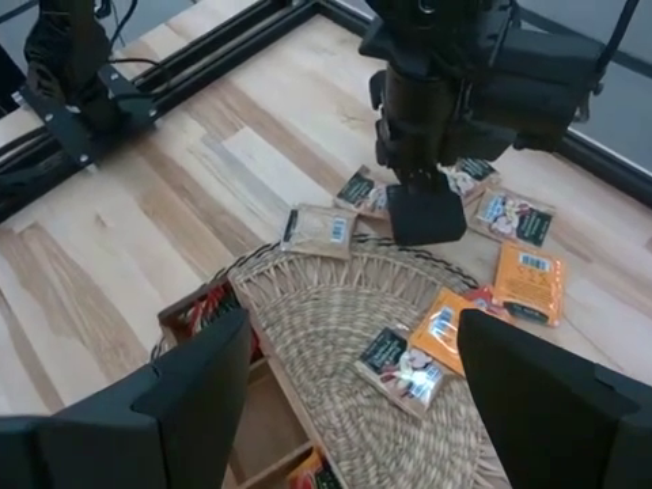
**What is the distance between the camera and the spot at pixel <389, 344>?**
About 41.8 centimeters

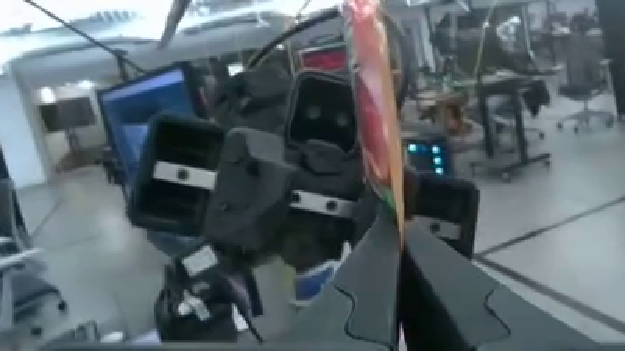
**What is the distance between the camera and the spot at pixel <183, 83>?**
About 78.4 centimeters

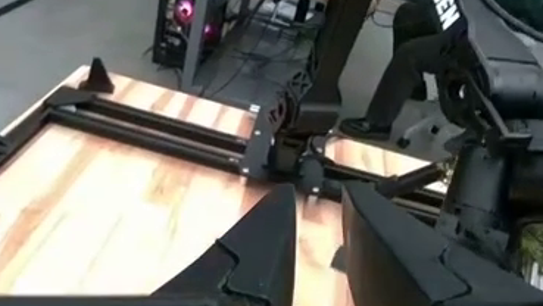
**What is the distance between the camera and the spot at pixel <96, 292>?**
About 52.2 centimeters

